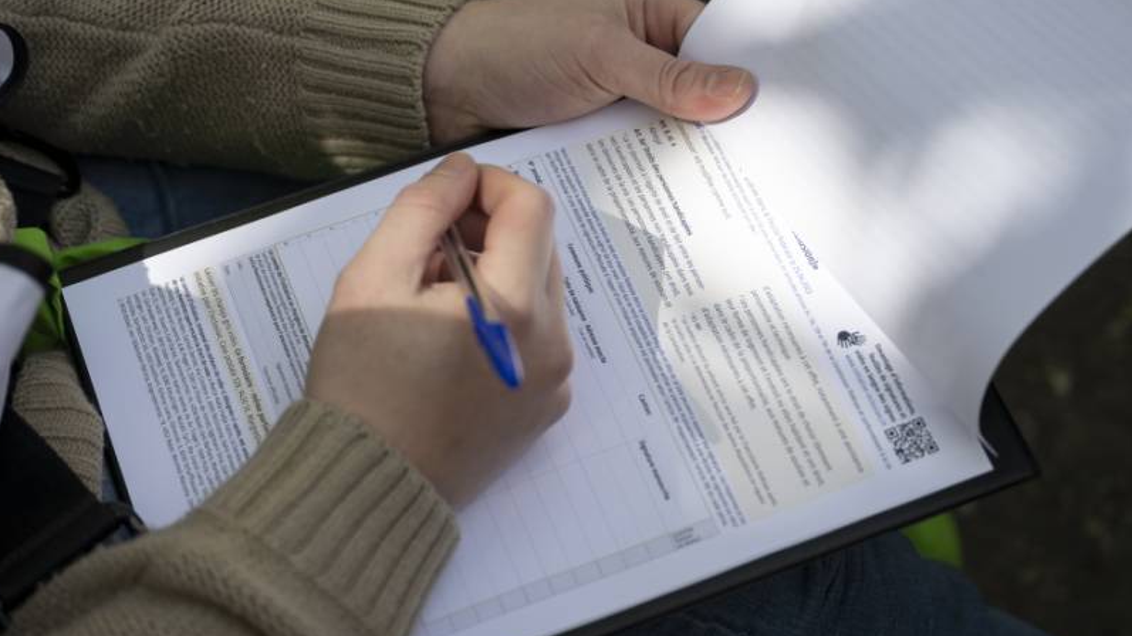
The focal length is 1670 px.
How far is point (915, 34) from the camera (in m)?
0.574
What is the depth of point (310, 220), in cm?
60.6
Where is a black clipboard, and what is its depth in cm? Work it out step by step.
Pixel: (665, 604)
Edges: (68, 327), (1036, 473)
Apparent span = sqrt((1036 - 68)**2 + (473 - 327)**2) = 979 px
Real span ~ 31.7 cm
Distance = focal length * real span / apparent span = 1670 * 31.7 / 979 = 54.1 cm
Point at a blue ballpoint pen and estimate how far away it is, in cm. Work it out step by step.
Pixel: (482, 313)
Edges: (445, 230), (516, 386)
Apparent span = sqrt((516 - 445)**2 + (386 - 230)**2) = 171 px
Real span ~ 5.3 cm
Distance = focal length * real span / apparent span = 1670 * 5.3 / 171 = 51.8 cm
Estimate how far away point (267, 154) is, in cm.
67.7
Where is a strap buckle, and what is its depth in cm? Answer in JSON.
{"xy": [56, 554], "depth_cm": 53.2}
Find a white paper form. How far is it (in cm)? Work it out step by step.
Pixel: (641, 432)
Edges: (88, 359), (967, 432)
Apparent span = sqrt((967 - 88)**2 + (432 - 359)**2) = 882 px
Real span ~ 30.1 cm
Distance = focal length * real span / apparent span = 1670 * 30.1 / 882 = 57.0 cm
